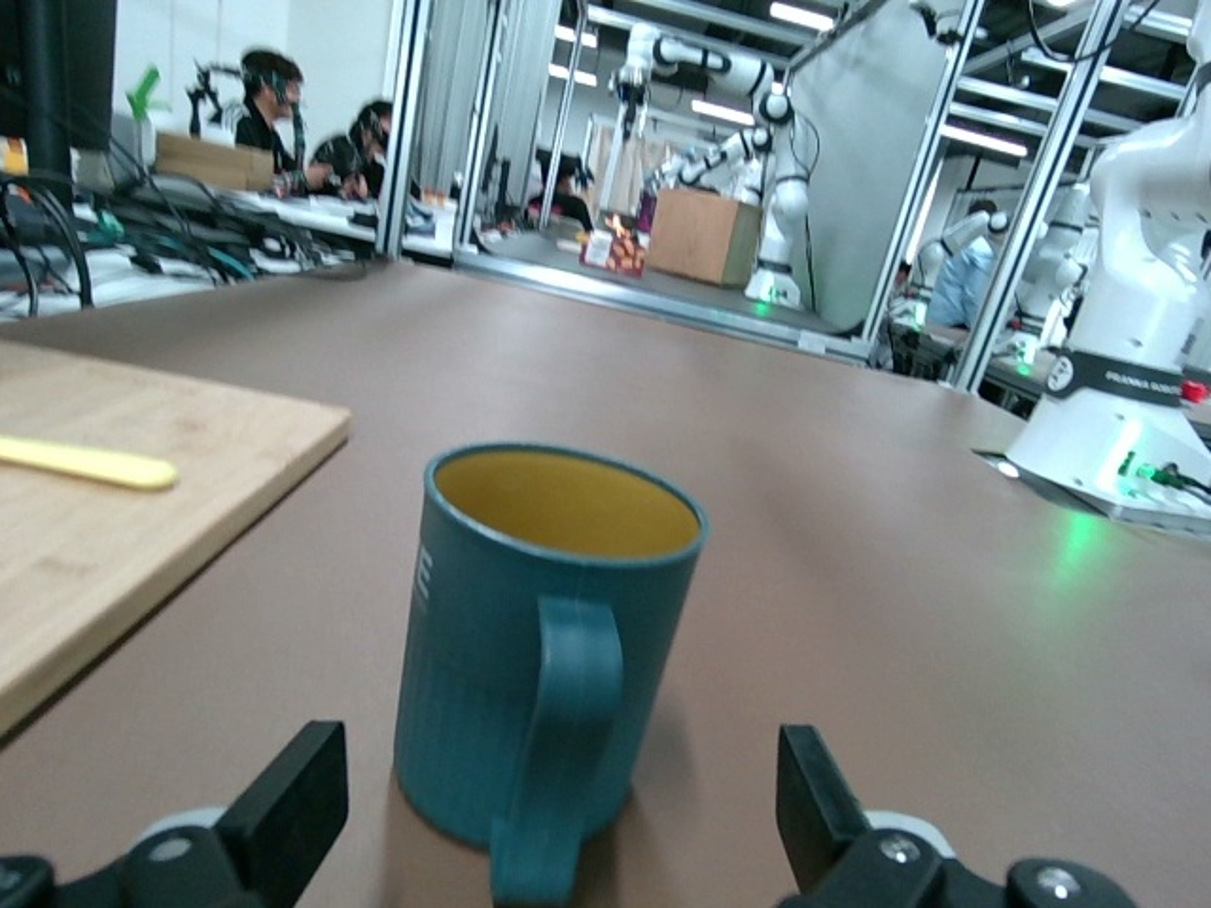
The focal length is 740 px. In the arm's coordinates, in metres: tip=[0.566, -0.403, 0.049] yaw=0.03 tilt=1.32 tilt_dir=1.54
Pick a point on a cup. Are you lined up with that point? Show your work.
Cup: pixel (557, 557)
Spot straight below the gripper: (565, 739)
Error right in the picture ≈ -0.009 m
Error up in the picture ≈ 0.018 m
Picture right, in the arm's axes = (cos(yaw), sin(yaw)) = (cos(0.03), sin(0.03)) = (1.000, 0.030)
Picture up, in the arm's axes = (-sin(yaw), cos(yaw)) = (-0.030, 1.000)
Move = error right × picture right + error up × picture up = -0.009 × (1.000, 0.030) + 0.018 × (-0.030, 1.000) = (-0.010, 0.018) m
New position = tip + move = (0.566, -0.403) + (-0.010, 0.018) = (0.556, -0.385) m
Distance to move = √((-0.010)² + 0.018²) = 0.021 m
Lined up (within 0.02 m)? 0.021 ≥ 0.02, so no
